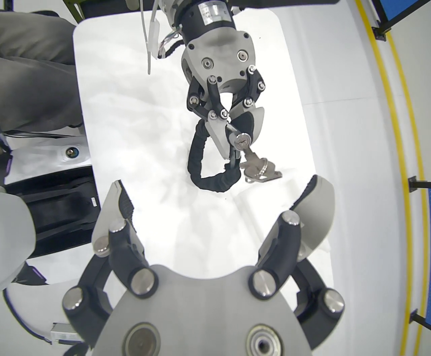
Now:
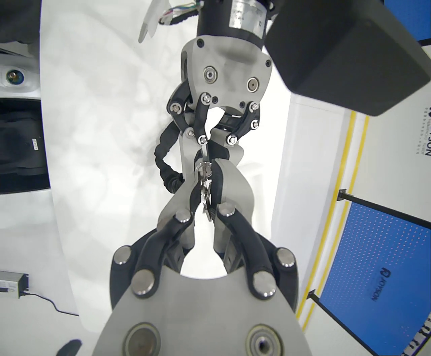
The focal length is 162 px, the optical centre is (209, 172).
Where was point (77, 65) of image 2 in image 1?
[116, 128]
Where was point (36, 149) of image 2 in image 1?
[95, 205]
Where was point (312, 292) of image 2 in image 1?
[415, 312]
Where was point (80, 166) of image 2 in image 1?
hidden
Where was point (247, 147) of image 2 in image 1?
[272, 155]
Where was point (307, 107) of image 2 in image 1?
[332, 103]
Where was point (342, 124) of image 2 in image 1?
[381, 108]
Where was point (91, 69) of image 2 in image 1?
[125, 129]
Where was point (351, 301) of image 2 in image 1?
out of view
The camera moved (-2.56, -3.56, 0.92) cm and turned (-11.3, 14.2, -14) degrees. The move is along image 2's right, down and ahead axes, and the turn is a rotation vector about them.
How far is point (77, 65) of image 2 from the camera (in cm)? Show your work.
Same point in image 1: (116, 128)
Lens distortion: too large to triangulate
Depth ≈ 28.6 cm
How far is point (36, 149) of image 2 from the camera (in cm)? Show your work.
Same point in image 1: (95, 205)
Lens distortion: too large to triangulate
Depth ≈ 54.4 cm
